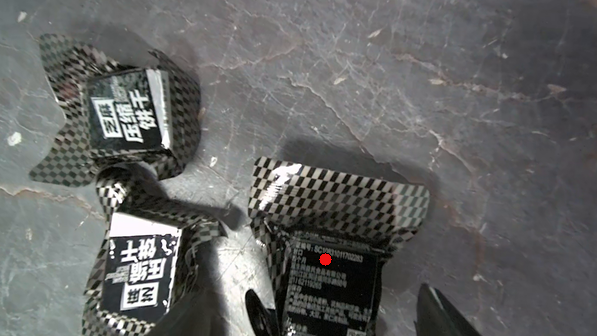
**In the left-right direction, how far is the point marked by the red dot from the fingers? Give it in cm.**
0.6 cm right.

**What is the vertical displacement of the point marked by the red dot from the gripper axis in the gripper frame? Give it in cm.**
0.4 cm up.

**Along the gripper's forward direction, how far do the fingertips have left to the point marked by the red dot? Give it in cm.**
2.0 cm.

